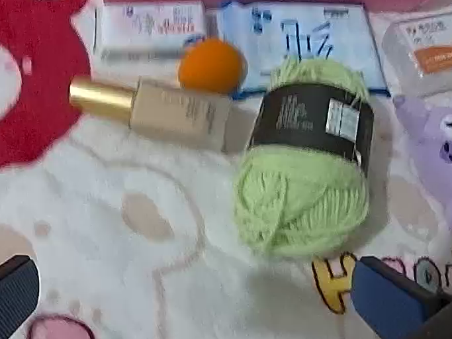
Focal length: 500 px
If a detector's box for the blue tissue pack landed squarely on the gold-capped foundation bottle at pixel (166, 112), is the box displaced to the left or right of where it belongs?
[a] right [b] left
[b] left
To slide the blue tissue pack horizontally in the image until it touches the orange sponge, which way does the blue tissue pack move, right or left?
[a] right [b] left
[b] left
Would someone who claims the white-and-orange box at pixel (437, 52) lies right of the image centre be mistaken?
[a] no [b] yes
[a] no
